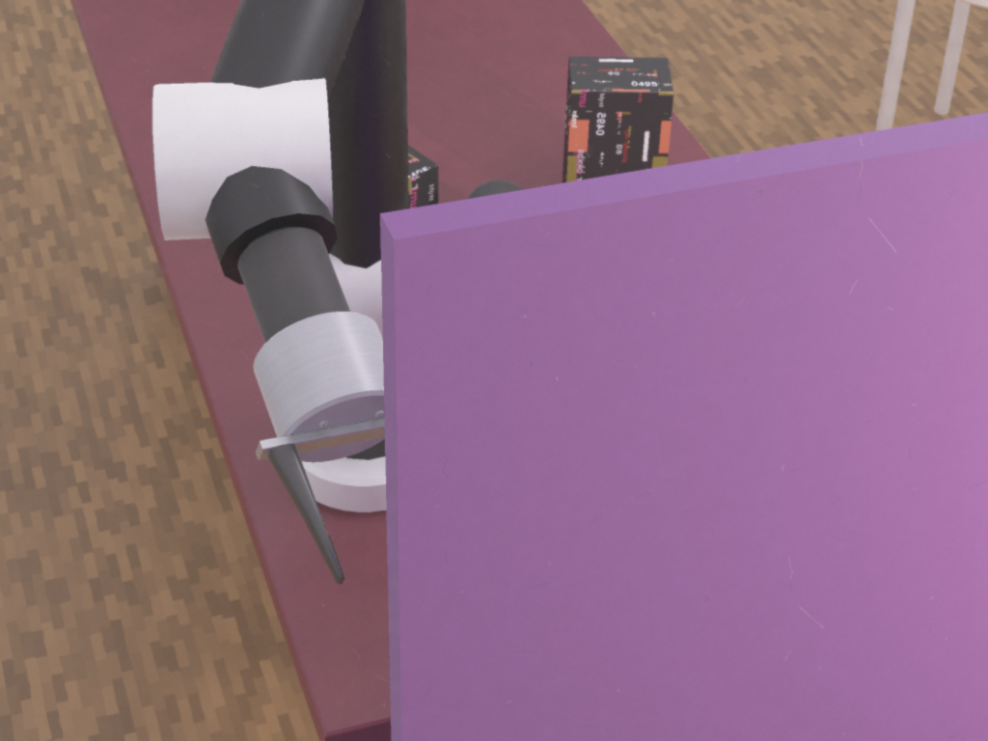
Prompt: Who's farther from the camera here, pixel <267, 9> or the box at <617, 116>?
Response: box at <617, 116>

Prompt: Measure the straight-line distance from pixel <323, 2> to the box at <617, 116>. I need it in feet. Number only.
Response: 1.9

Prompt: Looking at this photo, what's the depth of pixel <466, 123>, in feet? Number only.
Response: 6.2

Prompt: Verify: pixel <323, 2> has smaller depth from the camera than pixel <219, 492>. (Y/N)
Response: Y

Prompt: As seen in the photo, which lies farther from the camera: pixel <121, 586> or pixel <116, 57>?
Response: pixel <121, 586>

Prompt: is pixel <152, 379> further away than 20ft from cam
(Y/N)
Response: N

